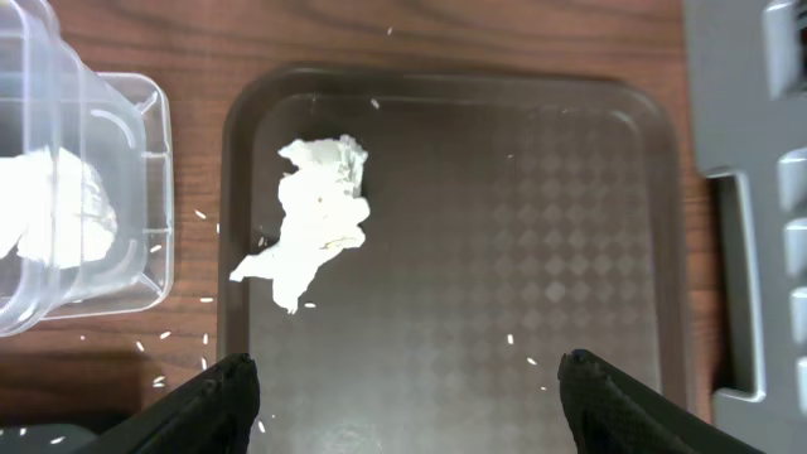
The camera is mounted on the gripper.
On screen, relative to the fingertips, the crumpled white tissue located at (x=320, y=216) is higher.
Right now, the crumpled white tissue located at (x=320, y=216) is 6 in from the gripper tips.
